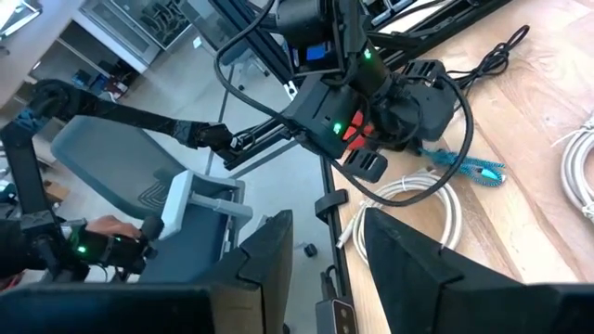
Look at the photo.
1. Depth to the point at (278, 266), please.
About 0.073 m from the camera.
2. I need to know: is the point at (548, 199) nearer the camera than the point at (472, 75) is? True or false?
True.
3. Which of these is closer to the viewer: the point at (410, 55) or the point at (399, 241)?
The point at (399, 241) sits closer.
